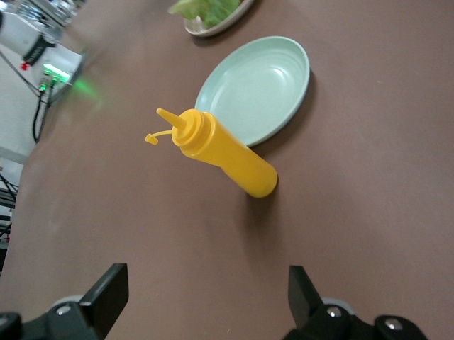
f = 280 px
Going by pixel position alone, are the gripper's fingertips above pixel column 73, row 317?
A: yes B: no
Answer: A: yes
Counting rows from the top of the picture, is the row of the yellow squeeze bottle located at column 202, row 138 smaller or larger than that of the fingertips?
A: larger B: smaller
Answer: B: smaller
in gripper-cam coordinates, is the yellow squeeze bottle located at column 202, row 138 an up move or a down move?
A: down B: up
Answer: B: up
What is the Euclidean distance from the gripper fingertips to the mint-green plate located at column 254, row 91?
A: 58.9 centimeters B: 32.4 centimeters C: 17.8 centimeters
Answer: B: 32.4 centimeters
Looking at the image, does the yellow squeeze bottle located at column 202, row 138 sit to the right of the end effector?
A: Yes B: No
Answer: B: No
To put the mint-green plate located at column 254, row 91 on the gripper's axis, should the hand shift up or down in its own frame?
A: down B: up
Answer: B: up
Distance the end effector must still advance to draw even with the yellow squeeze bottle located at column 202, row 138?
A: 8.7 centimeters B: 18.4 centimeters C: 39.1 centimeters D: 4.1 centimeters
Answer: A: 8.7 centimeters
